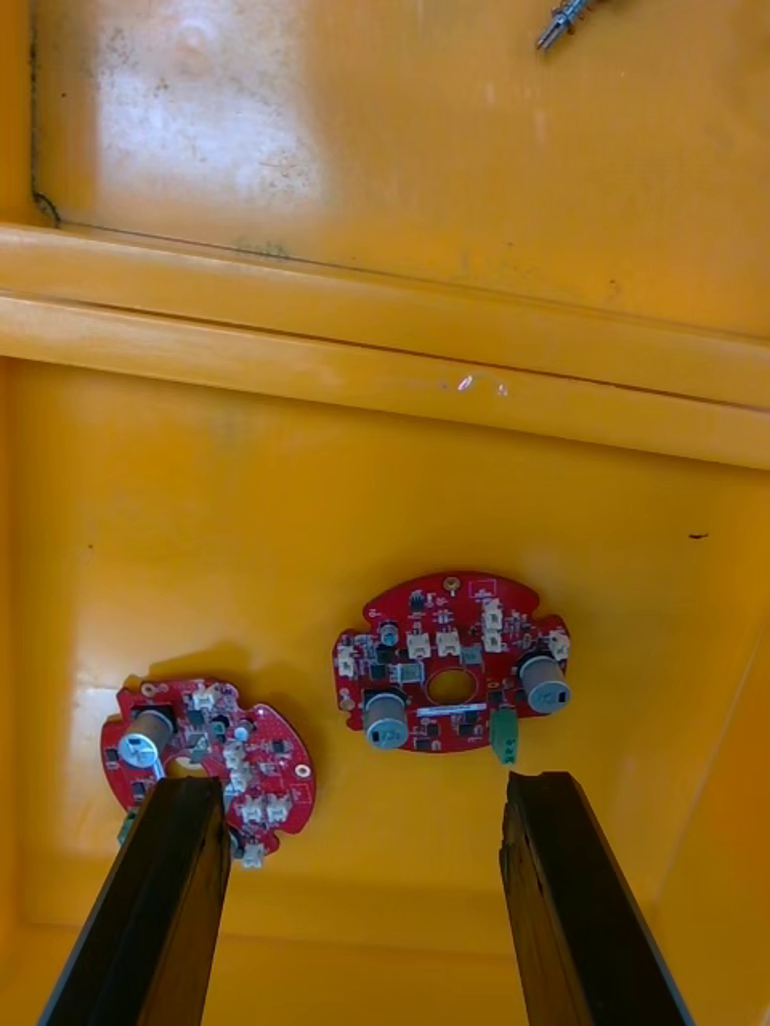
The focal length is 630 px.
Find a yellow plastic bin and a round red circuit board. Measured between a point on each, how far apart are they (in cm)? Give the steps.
Yellow plastic bin: at (249, 332), depth ~ 15.5 cm
Round red circuit board: at (265, 775), depth ~ 25.4 cm
Offset across the image ~ 15.4 cm
Depth offset = 25.4 - 15.5 = 9.9 cm
Straight-line distance = sqrt(offset across the image**2 + depth offset**2) = sqrt(15.4**2 + 9.9**2) = 18.3 cm
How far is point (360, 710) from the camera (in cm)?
25.5
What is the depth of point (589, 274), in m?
0.214
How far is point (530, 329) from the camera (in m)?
0.156
